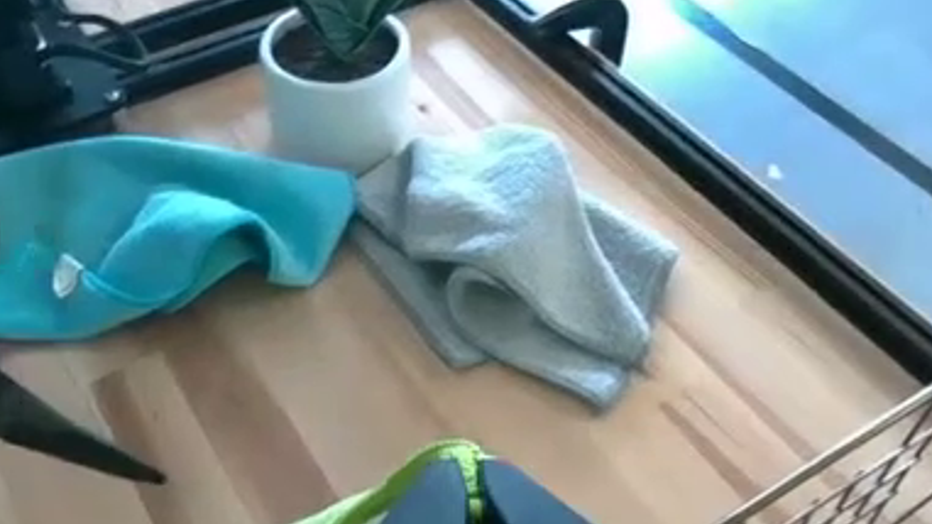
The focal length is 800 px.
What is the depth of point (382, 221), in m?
0.503
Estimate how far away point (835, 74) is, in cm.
216.9
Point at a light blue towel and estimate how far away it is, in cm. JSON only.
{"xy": [133, 214], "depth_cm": 49.0}
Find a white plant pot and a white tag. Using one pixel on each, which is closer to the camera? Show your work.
White plant pot: pixel (341, 121), depth ≈ 51.8 cm
White tag: pixel (69, 270), depth ≈ 46.6 cm
Compare the depths: 46.6 < 51.8
Closer to the camera: white tag
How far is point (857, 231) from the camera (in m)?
1.834
